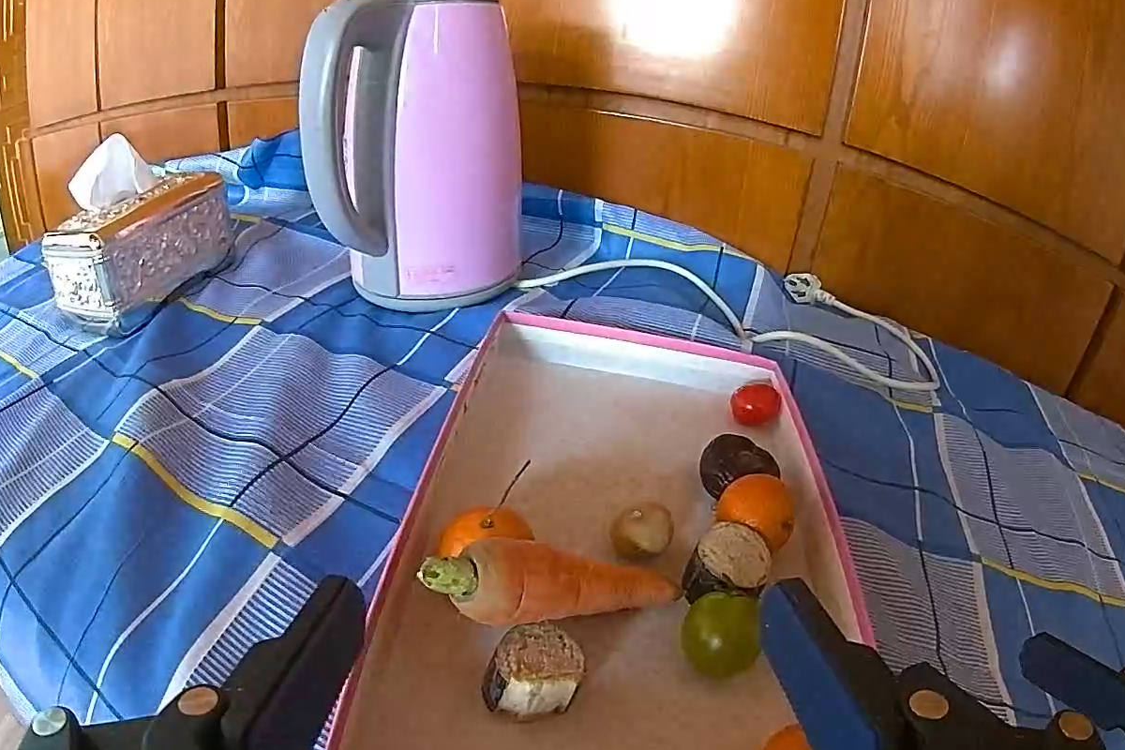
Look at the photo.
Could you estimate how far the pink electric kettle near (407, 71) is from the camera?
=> 31.4 cm.
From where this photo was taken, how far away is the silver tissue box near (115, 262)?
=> Roughly 34.6 cm from the viewpoint.
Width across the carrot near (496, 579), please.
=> Approximately 2.5 cm.
